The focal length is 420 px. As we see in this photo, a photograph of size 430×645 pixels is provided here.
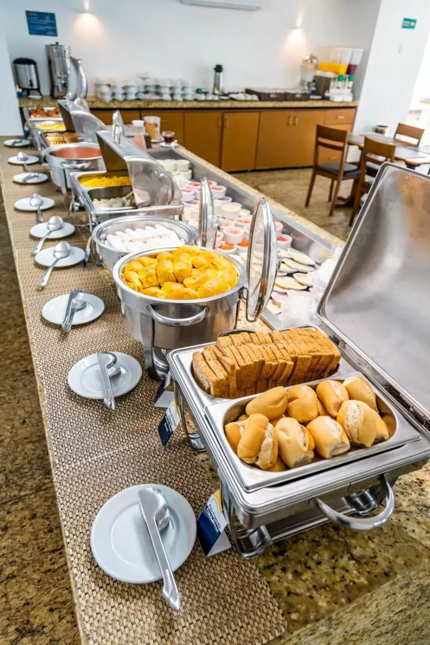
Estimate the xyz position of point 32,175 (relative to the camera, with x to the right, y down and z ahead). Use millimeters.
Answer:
(-1025, -824, 2344)

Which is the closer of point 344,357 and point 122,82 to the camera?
point 344,357

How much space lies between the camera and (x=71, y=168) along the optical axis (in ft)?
6.07

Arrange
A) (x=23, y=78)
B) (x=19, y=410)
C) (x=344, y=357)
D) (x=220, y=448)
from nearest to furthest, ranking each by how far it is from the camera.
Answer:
(x=220, y=448), (x=344, y=357), (x=19, y=410), (x=23, y=78)

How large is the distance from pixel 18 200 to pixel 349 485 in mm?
2075

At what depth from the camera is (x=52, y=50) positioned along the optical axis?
3920 mm

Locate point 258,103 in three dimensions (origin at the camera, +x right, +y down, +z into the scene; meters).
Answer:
(0.51, -2.58, 4.91)

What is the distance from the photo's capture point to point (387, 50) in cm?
538

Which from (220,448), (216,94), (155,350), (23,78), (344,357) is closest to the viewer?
(220,448)

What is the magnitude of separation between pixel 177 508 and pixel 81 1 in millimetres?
5176

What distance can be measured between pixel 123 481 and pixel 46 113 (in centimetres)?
320

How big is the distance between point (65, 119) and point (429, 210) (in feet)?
7.81

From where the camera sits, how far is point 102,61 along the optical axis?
15.0 ft

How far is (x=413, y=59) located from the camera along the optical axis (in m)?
5.58

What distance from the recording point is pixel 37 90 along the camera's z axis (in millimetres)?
4180

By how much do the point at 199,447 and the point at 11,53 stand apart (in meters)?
4.89

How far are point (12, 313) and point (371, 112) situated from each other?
550cm

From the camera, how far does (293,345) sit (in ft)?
2.40

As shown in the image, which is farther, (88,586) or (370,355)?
(370,355)

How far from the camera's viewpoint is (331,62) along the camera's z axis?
5.43 meters

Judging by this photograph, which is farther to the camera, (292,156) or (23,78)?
(292,156)

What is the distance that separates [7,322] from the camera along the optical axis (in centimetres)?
224

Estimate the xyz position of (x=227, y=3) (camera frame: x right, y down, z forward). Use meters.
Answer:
(0.13, -3.56, 4.65)
